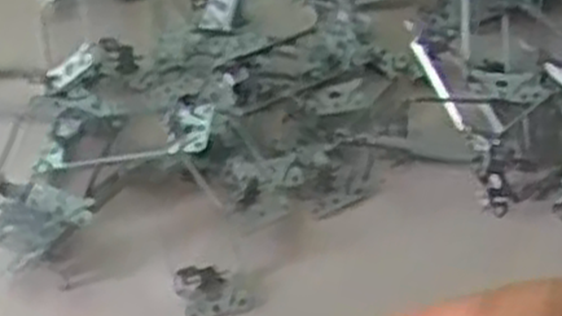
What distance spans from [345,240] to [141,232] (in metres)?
0.108

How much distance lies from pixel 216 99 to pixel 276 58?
57 millimetres

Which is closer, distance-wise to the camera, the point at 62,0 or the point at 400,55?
the point at 400,55

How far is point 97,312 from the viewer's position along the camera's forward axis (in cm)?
49.9

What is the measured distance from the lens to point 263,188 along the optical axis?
521 millimetres

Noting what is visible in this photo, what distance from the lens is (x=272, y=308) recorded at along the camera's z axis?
495 millimetres

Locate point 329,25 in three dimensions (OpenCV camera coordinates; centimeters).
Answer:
(2.9, -7.9, 59.1)

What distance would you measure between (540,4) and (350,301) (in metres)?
0.228

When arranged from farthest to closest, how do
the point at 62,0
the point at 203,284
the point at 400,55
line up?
1. the point at 62,0
2. the point at 400,55
3. the point at 203,284

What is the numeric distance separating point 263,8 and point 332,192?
0.146 meters

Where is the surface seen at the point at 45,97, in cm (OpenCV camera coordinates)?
(-13.6, -3.5, 57.4)

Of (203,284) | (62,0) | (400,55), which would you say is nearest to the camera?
(203,284)

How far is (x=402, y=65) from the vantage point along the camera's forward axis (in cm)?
58.0

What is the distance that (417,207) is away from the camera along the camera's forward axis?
0.516m

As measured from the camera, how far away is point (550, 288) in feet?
1.237

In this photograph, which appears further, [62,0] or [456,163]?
[62,0]

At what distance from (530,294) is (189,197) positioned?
8.30 inches

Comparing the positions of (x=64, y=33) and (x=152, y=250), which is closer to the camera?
(x=152, y=250)

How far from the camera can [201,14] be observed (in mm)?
617

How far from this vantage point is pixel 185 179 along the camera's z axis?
1.738ft

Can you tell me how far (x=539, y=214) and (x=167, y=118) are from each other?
20.1 cm

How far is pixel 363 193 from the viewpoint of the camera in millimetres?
527

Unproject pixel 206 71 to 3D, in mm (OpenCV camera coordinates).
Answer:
(-42, -49, 561)
